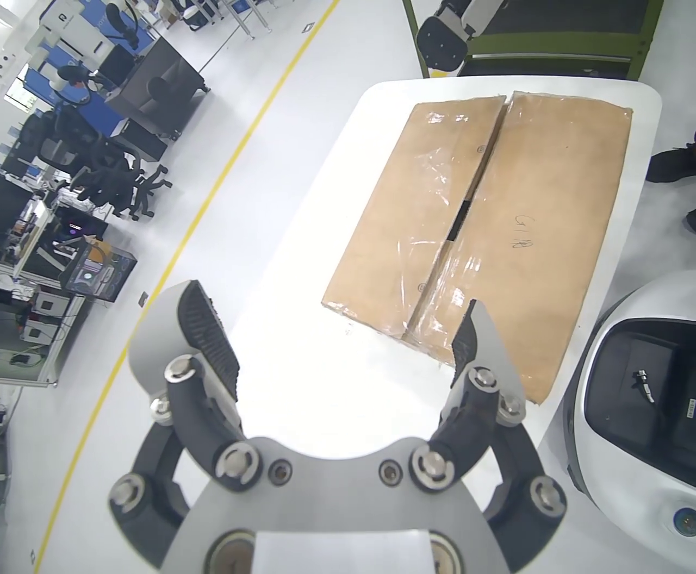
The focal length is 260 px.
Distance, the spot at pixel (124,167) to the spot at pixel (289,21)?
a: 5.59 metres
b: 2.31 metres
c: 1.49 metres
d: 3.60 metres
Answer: b
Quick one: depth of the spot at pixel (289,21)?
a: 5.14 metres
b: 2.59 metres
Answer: b
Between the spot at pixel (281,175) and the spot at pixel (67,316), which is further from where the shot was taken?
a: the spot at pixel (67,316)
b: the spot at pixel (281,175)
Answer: a
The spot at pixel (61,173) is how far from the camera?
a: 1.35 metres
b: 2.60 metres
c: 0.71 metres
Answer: b
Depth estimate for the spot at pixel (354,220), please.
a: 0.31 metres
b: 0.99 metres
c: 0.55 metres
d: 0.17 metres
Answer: c
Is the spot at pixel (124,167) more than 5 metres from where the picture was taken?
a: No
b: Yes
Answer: a
